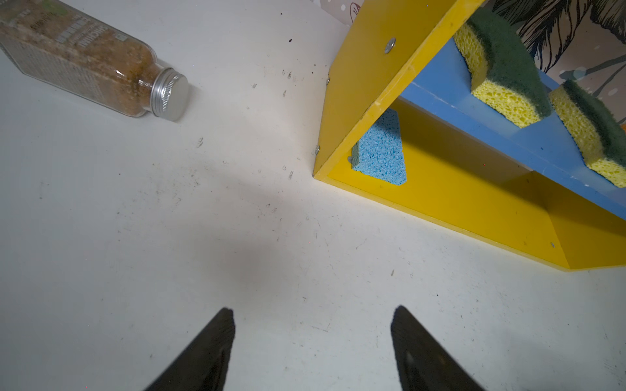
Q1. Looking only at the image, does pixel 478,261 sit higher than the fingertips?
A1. Yes.

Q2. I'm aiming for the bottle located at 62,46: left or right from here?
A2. The answer is left.

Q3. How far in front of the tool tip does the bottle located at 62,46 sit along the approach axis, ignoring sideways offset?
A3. 128 mm along the approach axis.

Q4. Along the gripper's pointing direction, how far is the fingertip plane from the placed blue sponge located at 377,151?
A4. Around 217 mm forward.

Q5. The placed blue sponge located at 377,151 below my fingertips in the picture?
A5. No.

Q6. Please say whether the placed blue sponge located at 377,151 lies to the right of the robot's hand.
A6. yes

